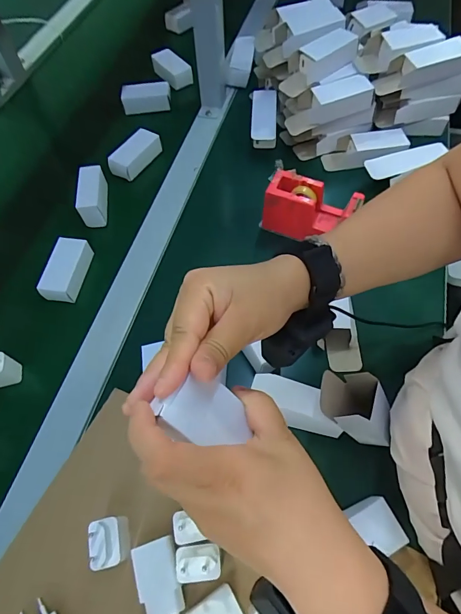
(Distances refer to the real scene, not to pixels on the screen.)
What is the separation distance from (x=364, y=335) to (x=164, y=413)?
13.94 inches

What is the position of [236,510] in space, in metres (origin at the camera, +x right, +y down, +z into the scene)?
(0.003, 0.103, 0.188)

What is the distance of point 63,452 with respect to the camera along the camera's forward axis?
0.56 m

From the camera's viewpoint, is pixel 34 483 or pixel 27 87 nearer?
pixel 34 483

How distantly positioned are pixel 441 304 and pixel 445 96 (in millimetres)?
363

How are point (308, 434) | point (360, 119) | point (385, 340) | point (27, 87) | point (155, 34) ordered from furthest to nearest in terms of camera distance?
point (155, 34)
point (27, 87)
point (360, 119)
point (385, 340)
point (308, 434)

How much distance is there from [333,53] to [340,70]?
27 mm

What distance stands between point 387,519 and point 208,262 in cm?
53.0

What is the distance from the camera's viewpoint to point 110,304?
0.81 metres

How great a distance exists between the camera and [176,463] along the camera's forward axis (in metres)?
0.18

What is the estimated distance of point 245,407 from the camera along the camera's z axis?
232 mm

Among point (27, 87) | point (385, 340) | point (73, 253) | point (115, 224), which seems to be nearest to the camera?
point (385, 340)

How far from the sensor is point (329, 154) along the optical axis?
64.8 cm

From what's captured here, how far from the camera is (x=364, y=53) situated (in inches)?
24.05

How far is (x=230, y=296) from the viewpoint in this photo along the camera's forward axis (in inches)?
8.85

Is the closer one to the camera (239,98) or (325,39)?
(325,39)

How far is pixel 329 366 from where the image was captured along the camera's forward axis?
47.2 cm

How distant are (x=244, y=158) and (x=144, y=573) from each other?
77.2 cm

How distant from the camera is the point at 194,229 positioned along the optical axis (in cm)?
72.1

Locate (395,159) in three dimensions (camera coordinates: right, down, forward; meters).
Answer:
(0.262, -0.235, 0.595)

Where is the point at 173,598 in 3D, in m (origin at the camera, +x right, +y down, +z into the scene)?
(-0.052, 0.265, 0.340)

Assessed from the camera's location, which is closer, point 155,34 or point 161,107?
point 161,107
